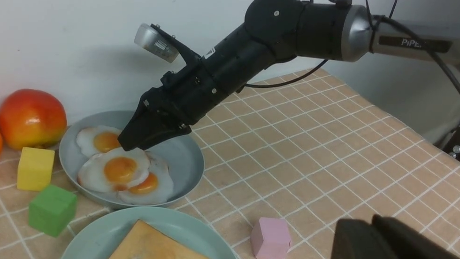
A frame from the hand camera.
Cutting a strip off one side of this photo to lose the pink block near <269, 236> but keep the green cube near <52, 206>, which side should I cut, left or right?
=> Right
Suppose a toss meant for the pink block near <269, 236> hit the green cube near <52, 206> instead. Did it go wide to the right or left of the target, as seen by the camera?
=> Left
